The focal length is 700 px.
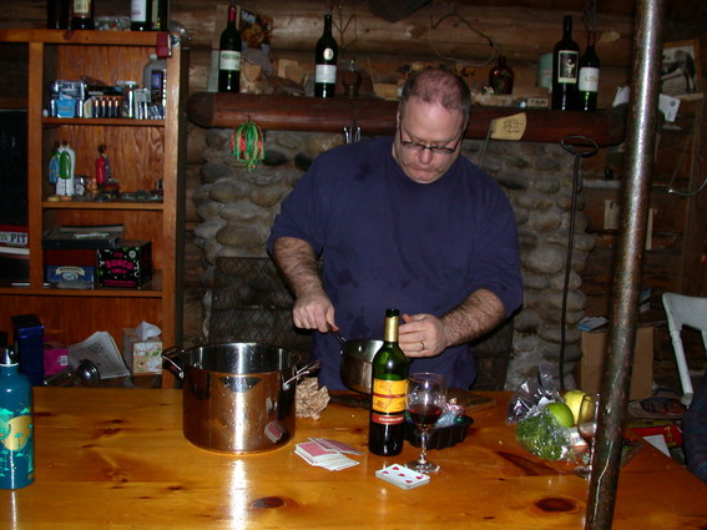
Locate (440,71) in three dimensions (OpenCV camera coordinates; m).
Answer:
(0.26, -0.58, 2.10)

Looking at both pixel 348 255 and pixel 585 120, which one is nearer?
pixel 348 255

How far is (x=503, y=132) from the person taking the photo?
3346mm

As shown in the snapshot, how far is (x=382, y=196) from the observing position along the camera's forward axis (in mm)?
2279

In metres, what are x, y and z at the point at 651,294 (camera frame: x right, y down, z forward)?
(1.66, 0.17, 3.89)

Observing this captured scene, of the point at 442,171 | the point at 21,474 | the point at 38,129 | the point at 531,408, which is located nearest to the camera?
the point at 21,474

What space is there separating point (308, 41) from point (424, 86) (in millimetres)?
1691

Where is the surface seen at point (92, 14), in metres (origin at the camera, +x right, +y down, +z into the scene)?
(-1.20, -1.15, 3.24)

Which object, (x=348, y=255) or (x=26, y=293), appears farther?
(x=26, y=293)

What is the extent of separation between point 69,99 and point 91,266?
0.77 meters

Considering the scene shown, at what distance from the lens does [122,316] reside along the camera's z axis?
3654 mm

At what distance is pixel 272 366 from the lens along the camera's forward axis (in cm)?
165

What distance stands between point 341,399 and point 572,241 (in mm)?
2113

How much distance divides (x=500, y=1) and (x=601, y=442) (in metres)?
3.35

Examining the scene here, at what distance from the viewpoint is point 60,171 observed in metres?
3.34

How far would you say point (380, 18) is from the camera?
354 cm

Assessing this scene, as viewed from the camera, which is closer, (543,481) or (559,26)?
(543,481)

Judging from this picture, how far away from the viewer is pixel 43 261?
3267 mm

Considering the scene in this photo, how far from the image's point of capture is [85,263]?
3297 millimetres

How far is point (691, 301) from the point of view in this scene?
2.96 meters

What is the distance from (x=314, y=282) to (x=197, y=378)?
2.48ft

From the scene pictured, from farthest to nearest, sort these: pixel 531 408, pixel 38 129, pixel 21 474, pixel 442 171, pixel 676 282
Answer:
pixel 676 282 → pixel 38 129 → pixel 442 171 → pixel 531 408 → pixel 21 474

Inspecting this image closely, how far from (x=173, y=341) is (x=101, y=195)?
78 cm
